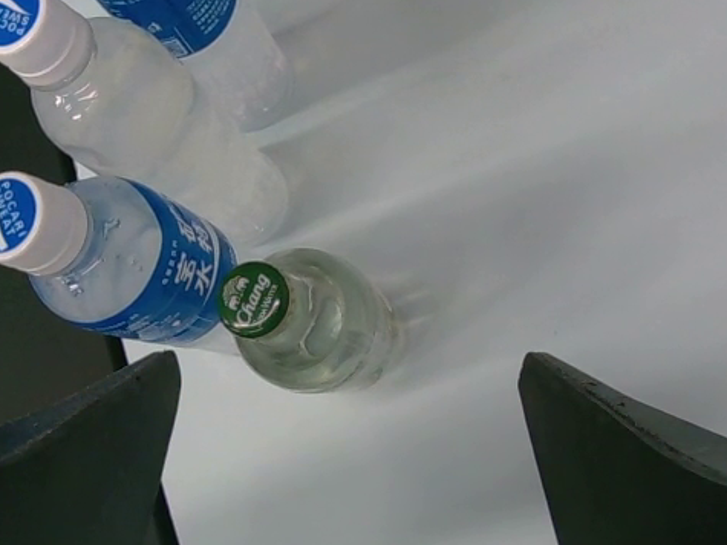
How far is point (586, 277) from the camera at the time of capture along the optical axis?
347 millimetres

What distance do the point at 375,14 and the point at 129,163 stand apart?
226mm

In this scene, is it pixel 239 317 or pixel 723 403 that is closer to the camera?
pixel 239 317

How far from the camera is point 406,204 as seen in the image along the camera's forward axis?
377 millimetres

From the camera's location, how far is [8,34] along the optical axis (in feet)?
0.654

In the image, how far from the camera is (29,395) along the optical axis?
0.399 meters

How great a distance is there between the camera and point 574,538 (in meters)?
0.114

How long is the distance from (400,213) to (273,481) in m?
0.182

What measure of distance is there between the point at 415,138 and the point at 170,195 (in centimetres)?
16.6

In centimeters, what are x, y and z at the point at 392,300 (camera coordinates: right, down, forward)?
(1.8, 1.7, 36.6)

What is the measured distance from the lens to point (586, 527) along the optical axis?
108mm

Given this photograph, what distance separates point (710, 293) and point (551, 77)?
0.158m

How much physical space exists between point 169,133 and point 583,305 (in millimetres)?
240

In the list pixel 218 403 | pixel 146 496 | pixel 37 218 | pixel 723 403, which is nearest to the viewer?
pixel 146 496

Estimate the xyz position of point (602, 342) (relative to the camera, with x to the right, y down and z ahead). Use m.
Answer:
(0.135, 0.039, 0.338)

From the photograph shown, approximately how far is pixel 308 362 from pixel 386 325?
0.061m

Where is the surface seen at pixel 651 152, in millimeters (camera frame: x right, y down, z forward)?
(168, -70, 354)

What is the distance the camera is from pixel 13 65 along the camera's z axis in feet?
0.673

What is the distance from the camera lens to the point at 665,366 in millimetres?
329

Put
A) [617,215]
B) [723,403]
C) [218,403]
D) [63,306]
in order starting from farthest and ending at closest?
[218,403]
[617,215]
[723,403]
[63,306]

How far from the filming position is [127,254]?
21.6cm

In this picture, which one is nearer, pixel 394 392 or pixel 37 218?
pixel 37 218

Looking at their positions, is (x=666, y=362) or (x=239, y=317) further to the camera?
(x=666, y=362)
